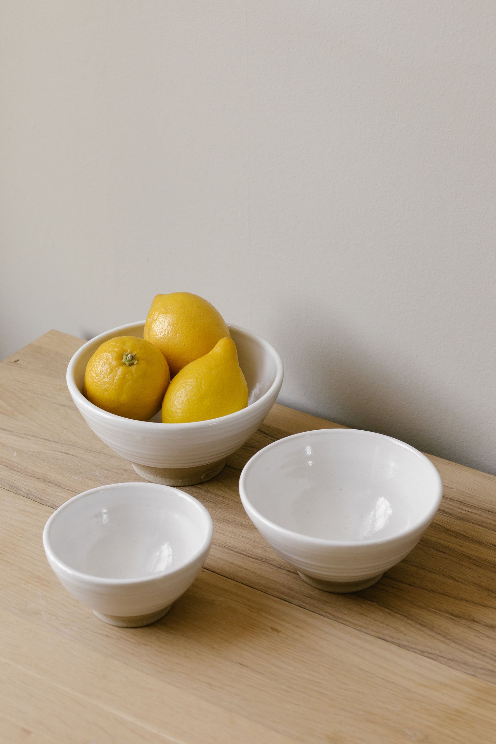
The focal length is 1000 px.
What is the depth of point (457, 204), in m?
0.78
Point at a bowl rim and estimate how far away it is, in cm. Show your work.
Location: (168, 426)
Opposite edges: (67, 386), (281, 384)
Size in the image = √((281 - 67)² + (386 - 384)²) = 214 px
Physical size ≈ 16.6 cm
Distance = focal length · physical size / size in the image = 1000 · 16.6 / 214 = 77.6 cm
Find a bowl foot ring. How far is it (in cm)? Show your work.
Location: (179, 473)
Opposite edges: (138, 475), (220, 471)
Size in the image = √((220 - 138)² + (475 - 471)²) = 82 px
Physical size ≈ 6.6 cm
Distance = focal length · physical size / size in the image = 1000 · 6.6 / 82 = 80.5 cm
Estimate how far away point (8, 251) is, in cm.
108.7
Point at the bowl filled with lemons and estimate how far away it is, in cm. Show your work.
Location: (175, 389)
Opposite edges: (73, 398), (281, 379)
Size in the image = √((281 - 73)² + (398 - 379)²) = 209 px
Physical size ≈ 16.4 cm
Distance = focal length · physical size / size in the image = 1000 · 16.4 / 209 = 78.5 cm
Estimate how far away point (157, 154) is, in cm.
91.7
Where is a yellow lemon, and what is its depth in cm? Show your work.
Location: (207, 387)
Opposite edges: (163, 422), (237, 362)
Size in the image = √((237 - 163)² + (422 - 362)²) = 95 px
Physical size ≈ 7.4 cm
Distance = focal length · physical size / size in the image = 1000 · 7.4 / 95 = 77.9 cm
